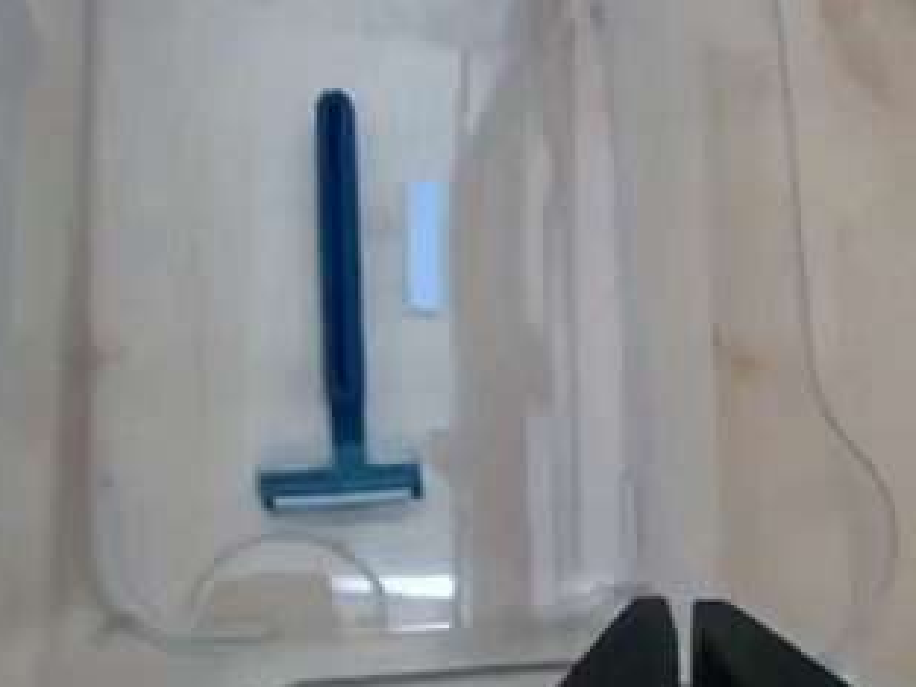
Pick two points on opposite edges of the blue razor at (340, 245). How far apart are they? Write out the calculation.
Physical size ≈ 11.4 cm
Edge pixels: (340, 92), (340, 506)
Apparent size = 506 - 92 = 414 px
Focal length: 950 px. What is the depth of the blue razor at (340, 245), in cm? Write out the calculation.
Depth = focal length * physical size / apparent size = 950 * 11.4 / 414 = 26.2 cm
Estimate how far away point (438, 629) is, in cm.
26.2
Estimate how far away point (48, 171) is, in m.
0.245
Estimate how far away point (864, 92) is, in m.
0.338
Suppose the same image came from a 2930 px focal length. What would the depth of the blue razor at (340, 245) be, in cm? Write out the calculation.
Depth = focal length * physical size / apparent size = 2930 * 11.4 / 414 = 80.7 cm
